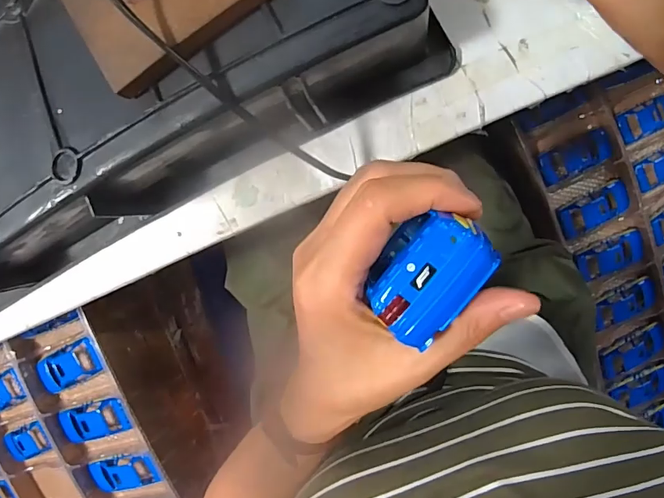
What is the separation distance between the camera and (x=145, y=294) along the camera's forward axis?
621 millimetres

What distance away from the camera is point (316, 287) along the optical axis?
7.08 inches

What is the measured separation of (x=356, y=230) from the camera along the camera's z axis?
17.1cm

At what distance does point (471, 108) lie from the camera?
29.2 centimetres

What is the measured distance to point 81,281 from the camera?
1.121 ft

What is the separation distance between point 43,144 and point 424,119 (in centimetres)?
23.1

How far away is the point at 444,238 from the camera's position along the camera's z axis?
16.1cm

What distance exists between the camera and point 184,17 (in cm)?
19.8

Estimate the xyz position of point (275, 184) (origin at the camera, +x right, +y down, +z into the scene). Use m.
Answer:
(-0.037, -0.042, 0.310)

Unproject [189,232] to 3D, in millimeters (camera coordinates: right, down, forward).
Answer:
(-97, -11, 321)

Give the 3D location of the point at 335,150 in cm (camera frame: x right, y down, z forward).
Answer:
(0.3, -6.3, 30.3)

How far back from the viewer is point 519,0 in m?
0.276

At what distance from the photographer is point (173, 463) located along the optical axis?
20.96 inches
